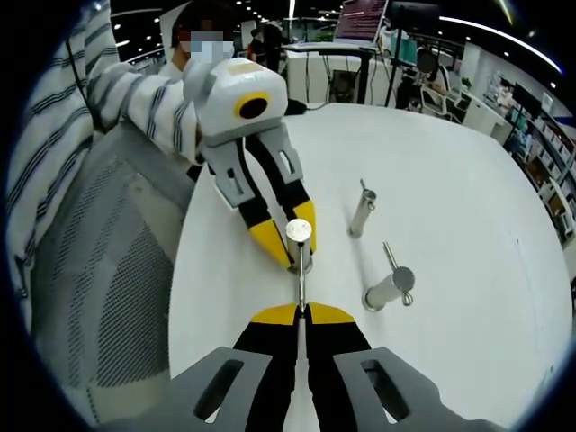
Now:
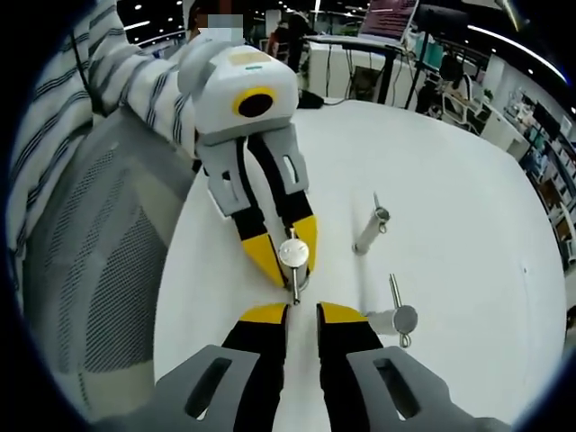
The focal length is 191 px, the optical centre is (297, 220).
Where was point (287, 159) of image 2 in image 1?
[282, 154]
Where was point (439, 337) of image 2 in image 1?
[440, 305]
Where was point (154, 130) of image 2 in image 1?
[154, 142]
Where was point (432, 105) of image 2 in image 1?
[411, 100]
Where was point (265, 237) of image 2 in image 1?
[269, 222]
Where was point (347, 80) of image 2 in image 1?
[326, 84]
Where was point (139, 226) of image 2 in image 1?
[147, 232]
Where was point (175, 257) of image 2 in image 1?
[183, 258]
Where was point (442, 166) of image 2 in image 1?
[422, 154]
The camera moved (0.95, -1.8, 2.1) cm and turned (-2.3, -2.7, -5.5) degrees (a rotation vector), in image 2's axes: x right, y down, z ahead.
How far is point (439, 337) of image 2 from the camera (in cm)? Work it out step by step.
Same point in image 1: (440, 305)
Lens distortion: too large to triangulate
Estimated depth ≈ 12.8 cm
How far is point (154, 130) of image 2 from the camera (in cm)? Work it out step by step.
Same point in image 1: (154, 142)
Lens distortion: too large to triangulate
Estimated depth ≈ 18.6 cm
